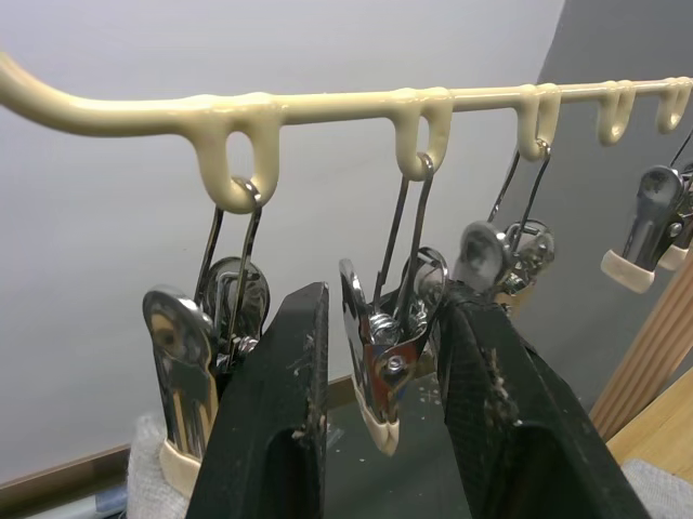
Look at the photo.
Depth comparison between point (x=74, y=475) and point (x=382, y=356): which is farther? Answer: Point (x=74, y=475)
Would you say point (x=675, y=89) lies more than 10 centimetres from where the camera is? Answer: Yes
Camera distance of point (x=494, y=370)? A rough figure will do. Spell it out. Answer: Seven centimetres
For this image, determine the depth of point (x=118, y=119). A rough figure will do. Spell it out. Answer: Seven centimetres
How far apart are point (x=157, y=328) and point (x=494, y=370) in real space, point to point? A rough figure will do. Spell it out. Answer: Six centimetres
How far does the camera sit from point (x=422, y=331)? A rough figure will do. Spell it out. Answer: Nine centimetres
